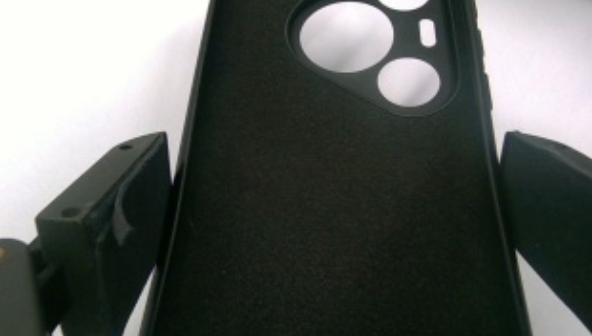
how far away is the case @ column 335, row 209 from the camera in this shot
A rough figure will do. Maybe 0.10 meters.
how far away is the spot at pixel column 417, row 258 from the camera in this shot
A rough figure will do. Maybe 0.09 meters.
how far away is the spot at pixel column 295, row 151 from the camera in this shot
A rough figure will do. Maybe 0.10 meters.
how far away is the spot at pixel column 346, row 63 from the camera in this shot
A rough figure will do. Maybe 0.16 meters.
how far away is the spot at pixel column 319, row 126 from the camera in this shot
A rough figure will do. Maybe 0.10 meters.
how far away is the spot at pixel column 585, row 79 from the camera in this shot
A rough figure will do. Maybe 0.16 meters.
